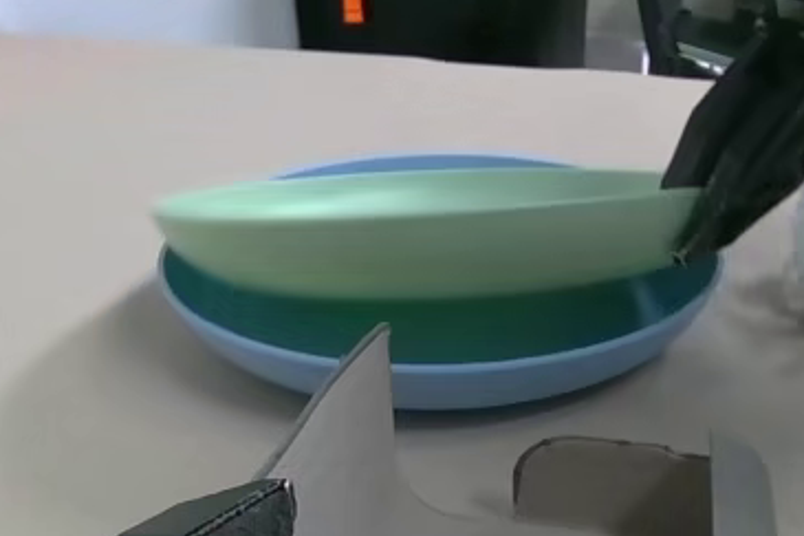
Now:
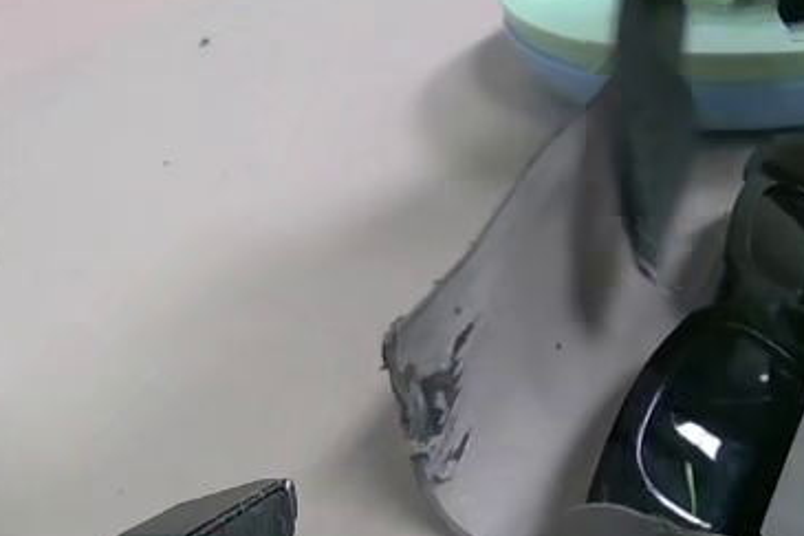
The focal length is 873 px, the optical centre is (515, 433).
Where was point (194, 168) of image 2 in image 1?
out of view
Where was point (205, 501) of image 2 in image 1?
on the gripper
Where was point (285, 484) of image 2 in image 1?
on the gripper
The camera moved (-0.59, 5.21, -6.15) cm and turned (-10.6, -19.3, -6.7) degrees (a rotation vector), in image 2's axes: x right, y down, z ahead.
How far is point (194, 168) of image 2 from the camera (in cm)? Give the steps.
In image 1: out of view, so can't triangulate
Depth ≈ 33.5 cm
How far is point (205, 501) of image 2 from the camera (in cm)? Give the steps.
In image 1: it moves with the camera, so can't triangulate
Depth ≈ 9.1 cm
